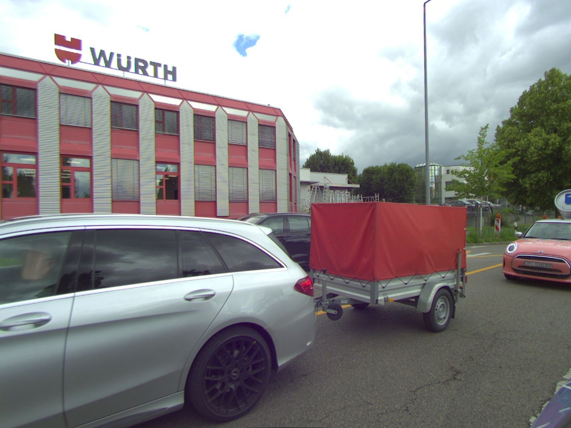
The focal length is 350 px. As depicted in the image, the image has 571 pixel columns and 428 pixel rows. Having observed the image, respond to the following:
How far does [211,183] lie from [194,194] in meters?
1.27

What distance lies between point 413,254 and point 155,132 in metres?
17.5

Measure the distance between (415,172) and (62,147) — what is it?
229 ft

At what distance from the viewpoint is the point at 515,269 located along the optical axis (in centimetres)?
781

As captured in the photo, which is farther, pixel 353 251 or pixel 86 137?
pixel 86 137

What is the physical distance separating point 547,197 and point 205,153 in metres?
23.0

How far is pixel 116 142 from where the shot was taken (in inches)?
706

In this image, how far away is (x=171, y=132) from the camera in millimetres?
19354

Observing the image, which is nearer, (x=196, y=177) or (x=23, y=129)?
(x=23, y=129)

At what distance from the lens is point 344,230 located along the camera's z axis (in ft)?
14.7

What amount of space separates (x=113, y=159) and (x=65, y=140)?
84.3 inches

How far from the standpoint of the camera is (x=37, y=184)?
52.6 feet

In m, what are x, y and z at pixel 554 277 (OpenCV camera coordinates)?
(5.50, 1.25, 7.21)

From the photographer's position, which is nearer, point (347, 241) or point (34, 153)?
point (347, 241)

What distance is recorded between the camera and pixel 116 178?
58.5 feet

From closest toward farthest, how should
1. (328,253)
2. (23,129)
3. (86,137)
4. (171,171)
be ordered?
(328,253) < (23,129) < (86,137) < (171,171)

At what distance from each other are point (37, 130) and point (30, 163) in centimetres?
145

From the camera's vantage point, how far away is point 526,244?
25.6 feet

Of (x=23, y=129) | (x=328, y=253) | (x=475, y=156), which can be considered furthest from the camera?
(x=475, y=156)

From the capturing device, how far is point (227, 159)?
21257 millimetres

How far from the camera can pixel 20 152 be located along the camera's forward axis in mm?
15702

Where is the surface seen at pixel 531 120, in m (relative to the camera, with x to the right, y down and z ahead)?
(17.59, -6.46, 25.08)

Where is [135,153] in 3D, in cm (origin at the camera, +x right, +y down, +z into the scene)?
(-774, -300, 1829)
